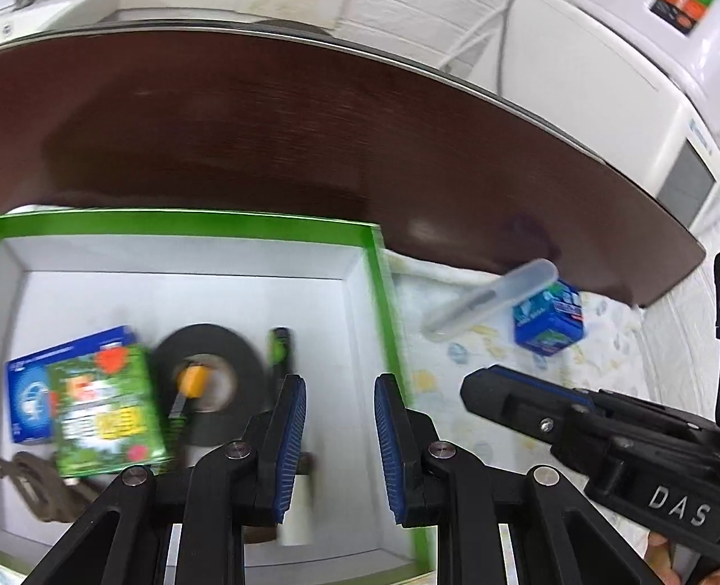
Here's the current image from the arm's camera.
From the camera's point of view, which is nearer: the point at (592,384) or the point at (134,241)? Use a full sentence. Of the point at (592,384) and the point at (134,241), nearest the camera position is the point at (134,241).
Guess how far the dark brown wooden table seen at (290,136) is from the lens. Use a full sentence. Looking through the camera, the dark brown wooden table seen at (290,136) is about 181 mm away.
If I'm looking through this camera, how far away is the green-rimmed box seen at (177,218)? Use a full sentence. The green-rimmed box seen at (177,218) appears at a camera distance of 190 mm.
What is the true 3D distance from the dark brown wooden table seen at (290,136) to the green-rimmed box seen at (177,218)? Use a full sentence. The real-world distance between the dark brown wooden table seen at (290,136) and the green-rimmed box seen at (177,218) is approximately 86 mm.
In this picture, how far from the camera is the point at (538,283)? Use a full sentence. The image puts the point at (538,283) at a depth of 267 mm.
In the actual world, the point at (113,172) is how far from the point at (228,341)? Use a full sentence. The estimated distance from the point at (228,341) to the point at (113,172) is 143 mm.
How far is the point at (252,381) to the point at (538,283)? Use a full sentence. The Euclidean distance from the point at (252,381) to the point at (538,283) measures 236 mm.
